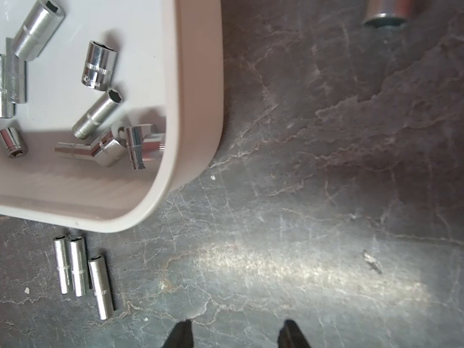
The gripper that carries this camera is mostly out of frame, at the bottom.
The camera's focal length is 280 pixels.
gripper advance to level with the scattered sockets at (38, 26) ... 17.3 centimeters.
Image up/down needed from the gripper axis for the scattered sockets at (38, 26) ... Up.
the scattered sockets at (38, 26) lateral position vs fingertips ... Left 14.6 centimeters.
